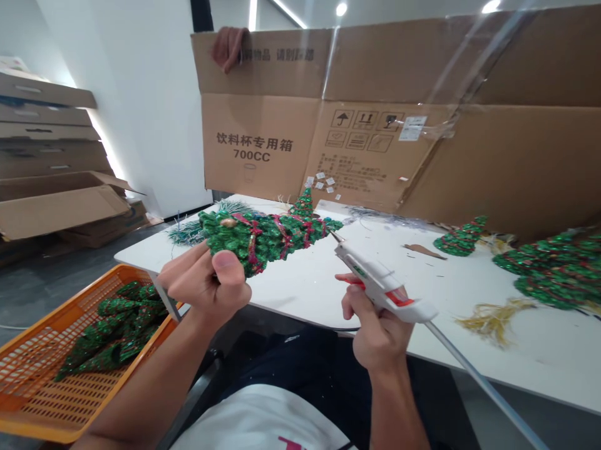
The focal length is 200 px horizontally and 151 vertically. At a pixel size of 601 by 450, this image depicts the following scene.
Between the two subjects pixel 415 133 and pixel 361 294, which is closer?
pixel 361 294

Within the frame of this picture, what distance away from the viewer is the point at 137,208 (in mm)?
1501

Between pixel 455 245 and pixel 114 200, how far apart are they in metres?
1.592

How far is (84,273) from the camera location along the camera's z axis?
1044 millimetres

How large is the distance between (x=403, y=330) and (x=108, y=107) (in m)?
2.064

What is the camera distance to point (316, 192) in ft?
2.704

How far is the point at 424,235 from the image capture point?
2.568ft

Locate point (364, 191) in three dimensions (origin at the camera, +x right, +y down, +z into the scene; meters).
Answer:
(0.236, -0.169, 0.774)

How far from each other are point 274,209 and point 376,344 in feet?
2.208

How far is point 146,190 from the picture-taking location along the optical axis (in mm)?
1567

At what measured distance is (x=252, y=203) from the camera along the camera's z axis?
2.564ft

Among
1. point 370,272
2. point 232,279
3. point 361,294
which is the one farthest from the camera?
point 361,294

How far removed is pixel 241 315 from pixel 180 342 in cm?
85.9

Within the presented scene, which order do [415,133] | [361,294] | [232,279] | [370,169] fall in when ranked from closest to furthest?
[232,279] < [361,294] < [415,133] < [370,169]

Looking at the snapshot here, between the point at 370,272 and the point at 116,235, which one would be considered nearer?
the point at 370,272

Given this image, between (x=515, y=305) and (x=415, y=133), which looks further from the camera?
(x=415, y=133)

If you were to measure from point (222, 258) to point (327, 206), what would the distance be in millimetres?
806

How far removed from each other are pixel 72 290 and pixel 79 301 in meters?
0.449

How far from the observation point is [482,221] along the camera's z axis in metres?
0.627

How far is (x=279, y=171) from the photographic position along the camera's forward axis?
32.03 inches

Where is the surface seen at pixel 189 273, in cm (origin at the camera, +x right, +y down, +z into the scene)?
(-9.4, 5.3, 15.4)

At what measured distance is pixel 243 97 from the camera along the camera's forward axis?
0.683 metres

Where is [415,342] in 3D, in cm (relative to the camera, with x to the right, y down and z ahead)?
(20.7, 28.5, 38.8)
